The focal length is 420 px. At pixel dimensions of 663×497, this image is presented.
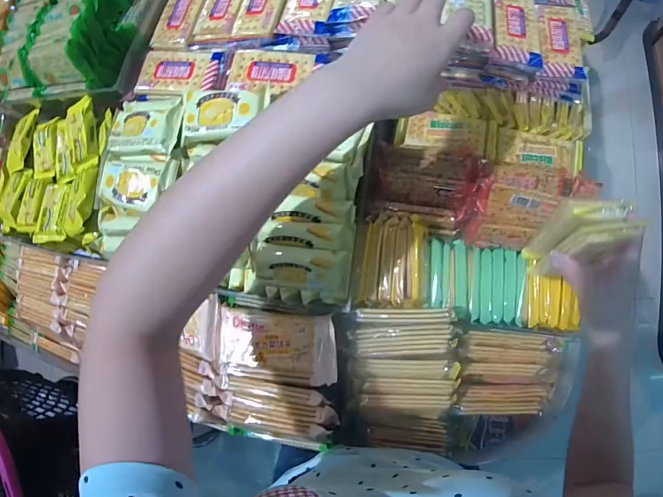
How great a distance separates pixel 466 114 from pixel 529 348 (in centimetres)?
32.4

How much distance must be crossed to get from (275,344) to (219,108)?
247 mm

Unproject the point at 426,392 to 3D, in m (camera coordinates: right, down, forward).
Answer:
(0.104, 0.169, 0.456)

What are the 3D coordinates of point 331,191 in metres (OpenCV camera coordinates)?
(-0.001, -0.052, 0.384)

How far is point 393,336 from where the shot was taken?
0.45m

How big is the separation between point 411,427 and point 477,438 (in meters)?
0.12

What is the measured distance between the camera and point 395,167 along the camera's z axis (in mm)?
495

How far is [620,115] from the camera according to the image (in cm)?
132.9

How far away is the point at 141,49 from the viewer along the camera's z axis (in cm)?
45.7

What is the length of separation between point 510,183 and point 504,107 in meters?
0.10

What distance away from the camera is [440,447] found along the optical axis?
0.49m

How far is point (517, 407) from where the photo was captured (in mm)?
472

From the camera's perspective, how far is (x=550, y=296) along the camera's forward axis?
0.47 m

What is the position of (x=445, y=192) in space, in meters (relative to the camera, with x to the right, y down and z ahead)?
(0.136, -0.068, 0.484)

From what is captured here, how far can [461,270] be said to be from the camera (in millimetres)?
509

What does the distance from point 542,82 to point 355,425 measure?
49.4 cm

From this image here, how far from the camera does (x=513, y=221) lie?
1.512 ft

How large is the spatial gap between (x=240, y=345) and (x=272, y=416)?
93 mm
